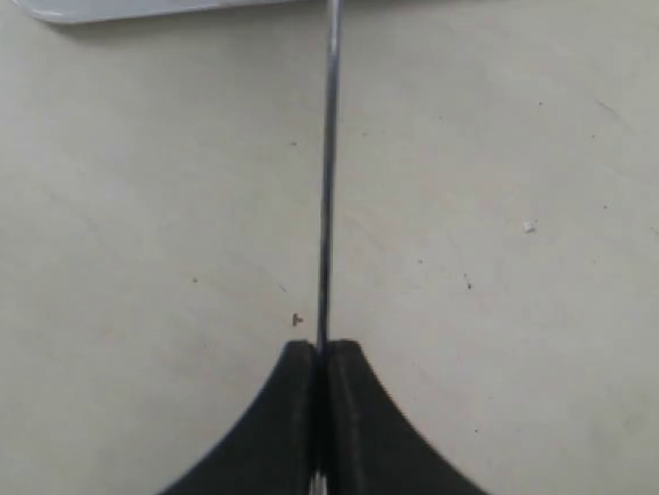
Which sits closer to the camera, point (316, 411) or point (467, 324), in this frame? Point (316, 411) is nearer the lens.
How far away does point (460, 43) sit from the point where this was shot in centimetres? Point (460, 43) sits about 23.9 centimeters away.
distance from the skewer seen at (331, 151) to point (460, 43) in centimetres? They're about 7.2 centimeters apart.
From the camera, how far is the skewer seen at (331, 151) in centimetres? 23.6 centimeters.
